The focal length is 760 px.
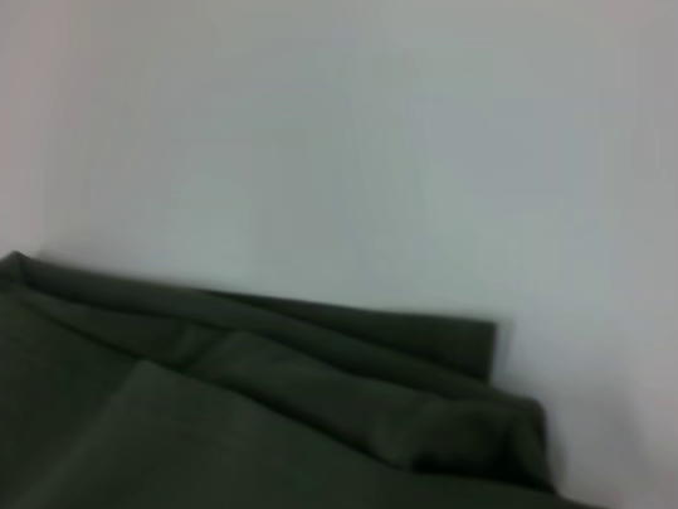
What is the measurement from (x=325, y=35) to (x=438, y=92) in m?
0.06

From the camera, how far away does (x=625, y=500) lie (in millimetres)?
231

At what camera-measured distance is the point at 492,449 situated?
0.21 metres

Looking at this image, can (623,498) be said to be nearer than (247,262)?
Yes

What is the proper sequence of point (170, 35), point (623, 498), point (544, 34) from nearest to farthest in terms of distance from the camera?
point (623, 498) < point (544, 34) < point (170, 35)

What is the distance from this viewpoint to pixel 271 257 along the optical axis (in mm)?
292

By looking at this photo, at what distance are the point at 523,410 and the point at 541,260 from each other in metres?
0.06

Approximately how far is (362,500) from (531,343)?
83 millimetres

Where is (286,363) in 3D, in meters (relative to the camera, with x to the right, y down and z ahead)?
(-0.017, 0.034, 0.240)

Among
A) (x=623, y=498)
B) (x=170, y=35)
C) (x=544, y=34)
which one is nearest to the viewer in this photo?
(x=623, y=498)

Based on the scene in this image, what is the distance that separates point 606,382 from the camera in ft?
0.79

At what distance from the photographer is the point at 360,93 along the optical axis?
297mm

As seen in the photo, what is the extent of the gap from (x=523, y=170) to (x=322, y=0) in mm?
112

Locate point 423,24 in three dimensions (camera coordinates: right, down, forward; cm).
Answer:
(3.2, -8.8, 29.5)

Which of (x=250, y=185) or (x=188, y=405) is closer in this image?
(x=188, y=405)

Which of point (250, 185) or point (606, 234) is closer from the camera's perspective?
point (606, 234)

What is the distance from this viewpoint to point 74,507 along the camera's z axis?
0.836ft

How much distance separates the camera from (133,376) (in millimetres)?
254

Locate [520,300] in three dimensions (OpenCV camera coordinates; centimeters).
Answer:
(6.1, 1.5, 25.6)

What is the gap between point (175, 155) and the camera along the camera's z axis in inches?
12.58

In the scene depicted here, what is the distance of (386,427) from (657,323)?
9.7 centimetres

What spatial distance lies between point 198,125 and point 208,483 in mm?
152

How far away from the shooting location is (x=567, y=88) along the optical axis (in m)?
0.27
